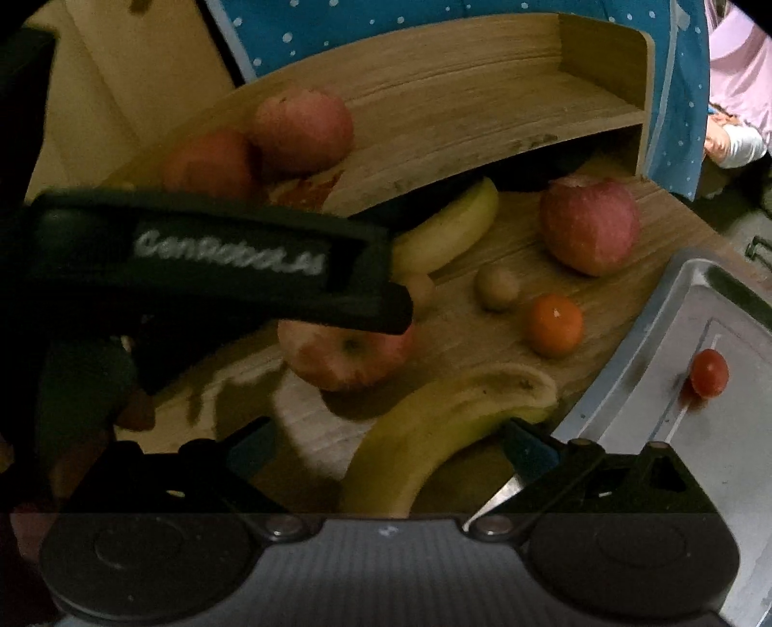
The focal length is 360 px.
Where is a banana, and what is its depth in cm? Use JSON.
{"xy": [448, 234], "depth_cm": 21.1}
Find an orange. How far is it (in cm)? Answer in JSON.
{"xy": [556, 320], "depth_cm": 16.2}
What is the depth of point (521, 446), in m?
0.108
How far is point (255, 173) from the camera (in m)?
0.202
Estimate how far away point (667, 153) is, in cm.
30.0
